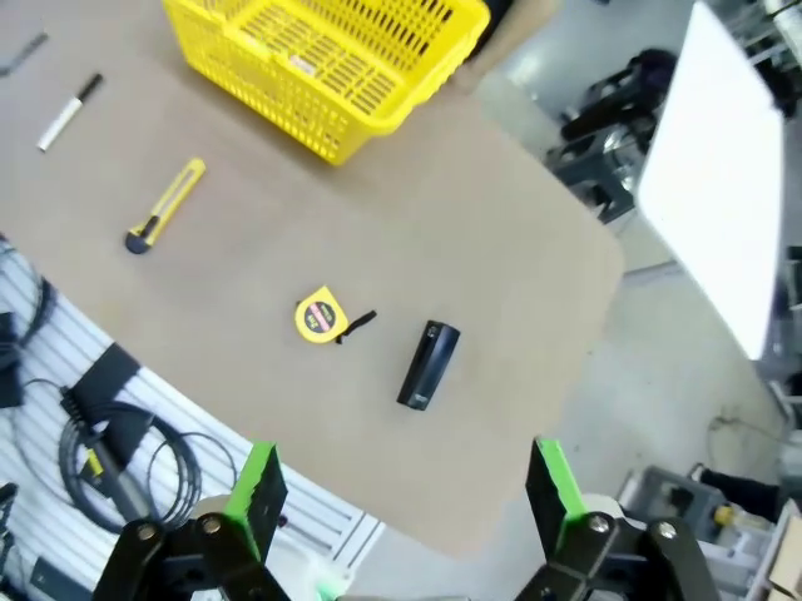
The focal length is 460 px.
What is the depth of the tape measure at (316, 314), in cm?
55.9
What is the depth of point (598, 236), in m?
0.732
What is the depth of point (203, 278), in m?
0.523
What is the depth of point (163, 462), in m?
0.606
